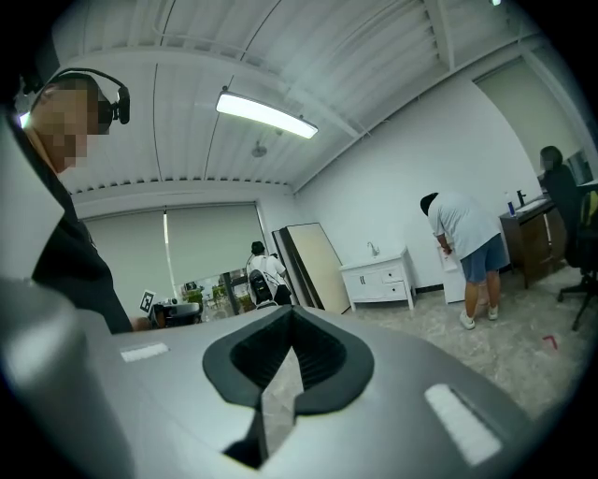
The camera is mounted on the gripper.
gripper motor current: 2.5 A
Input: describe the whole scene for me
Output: A fisheye view of a white-walled room with a ribbed white ceiling, a lit ceiling light and a grey stone-look floor. A person with a head-worn device and a blurred face is close on the left, one with a backpack stands near the back, one in a white top and blue shorts bends over on the right, and another is by a dark desk at the far right. A white sink cabinet stands along the wall, and the gripper's dark jaws are in the foreground.
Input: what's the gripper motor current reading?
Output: 2.5 A
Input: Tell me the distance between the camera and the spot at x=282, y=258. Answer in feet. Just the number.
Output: 8.8
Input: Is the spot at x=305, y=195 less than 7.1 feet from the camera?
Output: no
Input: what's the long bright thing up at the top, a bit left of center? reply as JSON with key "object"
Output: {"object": "ceiling light"}
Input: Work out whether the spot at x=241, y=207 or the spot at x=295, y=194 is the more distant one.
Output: spot at x=295, y=194
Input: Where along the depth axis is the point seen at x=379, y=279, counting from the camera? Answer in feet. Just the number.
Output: 6.0
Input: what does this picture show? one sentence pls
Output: A wide fisheye view over a grey gripper into a white room with several people, a sink cabinet and a desk.
